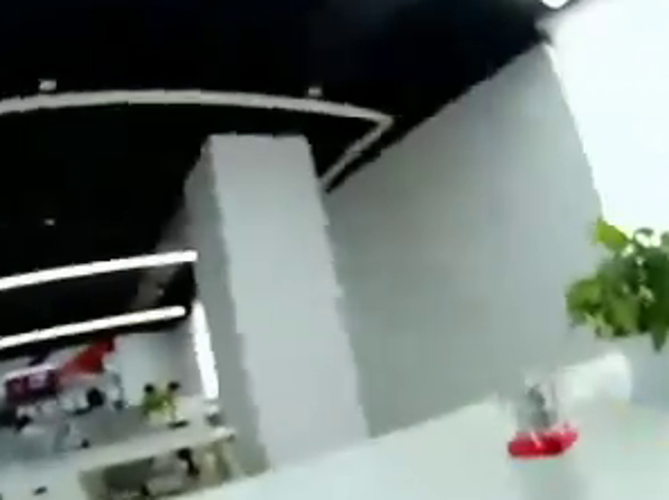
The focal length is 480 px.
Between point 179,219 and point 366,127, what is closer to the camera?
point 366,127

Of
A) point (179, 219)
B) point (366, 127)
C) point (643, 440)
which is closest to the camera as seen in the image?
point (643, 440)

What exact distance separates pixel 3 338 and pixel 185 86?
365.1 cm

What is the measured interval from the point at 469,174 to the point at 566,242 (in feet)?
2.81

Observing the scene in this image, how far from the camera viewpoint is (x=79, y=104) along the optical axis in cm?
236.6

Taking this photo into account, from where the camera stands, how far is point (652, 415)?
66.3 cm

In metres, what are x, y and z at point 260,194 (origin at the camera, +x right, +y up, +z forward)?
(-0.478, 0.369, 3.092)

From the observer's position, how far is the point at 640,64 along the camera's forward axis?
2016 millimetres

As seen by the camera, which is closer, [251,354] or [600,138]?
[600,138]

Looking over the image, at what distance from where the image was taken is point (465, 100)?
3.06m

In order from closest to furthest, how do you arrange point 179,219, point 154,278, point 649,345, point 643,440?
point 643,440 → point 649,345 → point 179,219 → point 154,278

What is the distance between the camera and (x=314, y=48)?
107.12 inches

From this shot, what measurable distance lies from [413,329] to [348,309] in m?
0.87

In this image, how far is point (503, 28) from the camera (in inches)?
107.02

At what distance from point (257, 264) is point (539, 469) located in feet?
9.05

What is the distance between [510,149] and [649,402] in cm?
226.7

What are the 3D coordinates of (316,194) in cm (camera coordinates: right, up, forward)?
(-12.3, 38.5, 330.4)

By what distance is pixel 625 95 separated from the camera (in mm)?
2124

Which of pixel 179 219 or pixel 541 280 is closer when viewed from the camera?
pixel 541 280

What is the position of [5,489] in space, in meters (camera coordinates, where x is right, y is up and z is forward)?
(-1.517, -0.985, 1.584)

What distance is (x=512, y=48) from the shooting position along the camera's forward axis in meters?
2.68

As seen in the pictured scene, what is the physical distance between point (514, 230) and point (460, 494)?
96.21 inches

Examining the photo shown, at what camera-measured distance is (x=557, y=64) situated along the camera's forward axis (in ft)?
8.08
